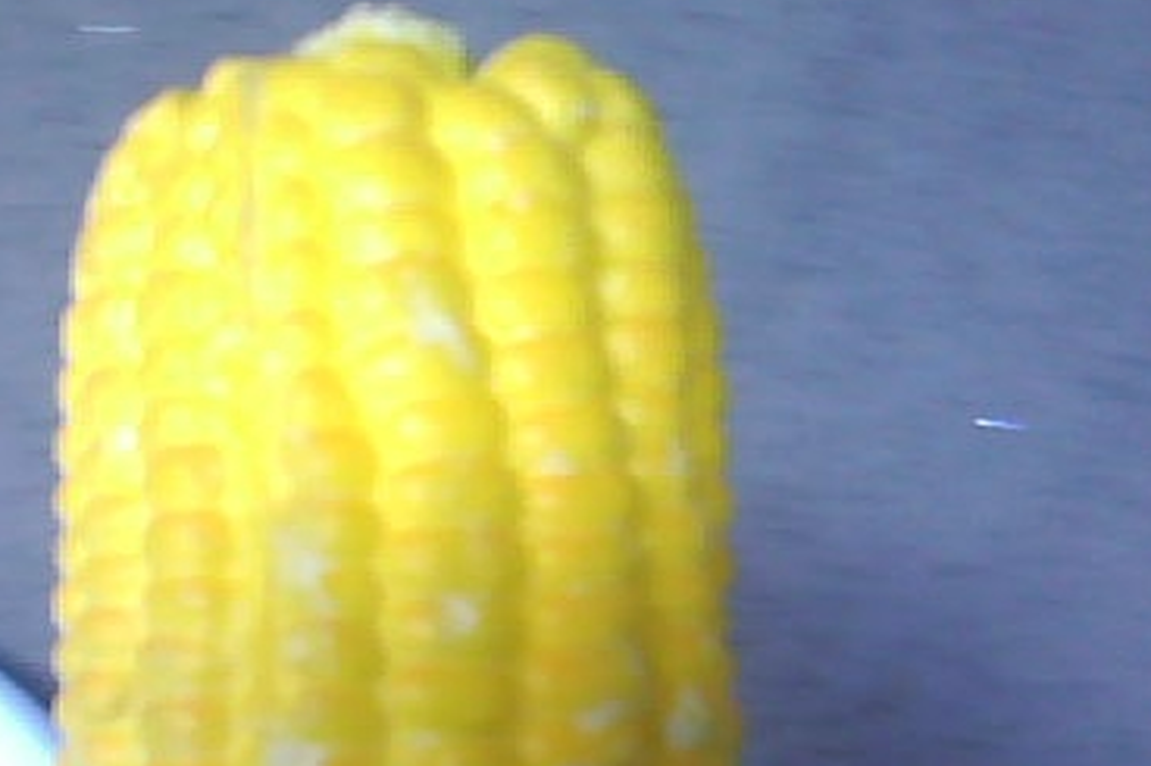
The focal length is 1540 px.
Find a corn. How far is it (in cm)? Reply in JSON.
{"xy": [401, 720], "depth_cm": 9.4}
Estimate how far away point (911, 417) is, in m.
0.323
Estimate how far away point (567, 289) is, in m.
0.103
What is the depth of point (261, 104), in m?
0.107
